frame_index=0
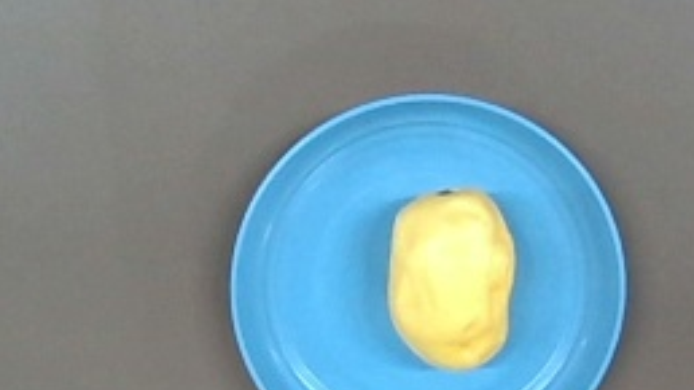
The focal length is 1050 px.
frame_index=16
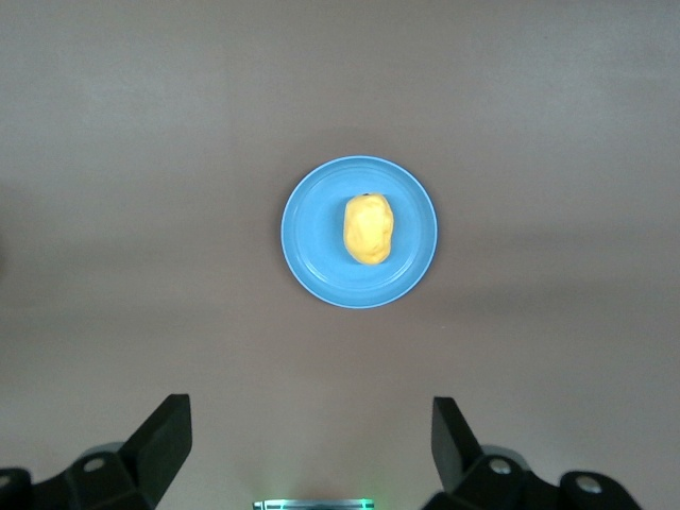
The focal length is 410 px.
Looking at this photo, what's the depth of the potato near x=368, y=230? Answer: About 48.6 cm from the camera.
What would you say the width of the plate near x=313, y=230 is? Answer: 20.0 cm, roughly.
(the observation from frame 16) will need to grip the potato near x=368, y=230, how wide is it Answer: That'd be about 5.9 cm.
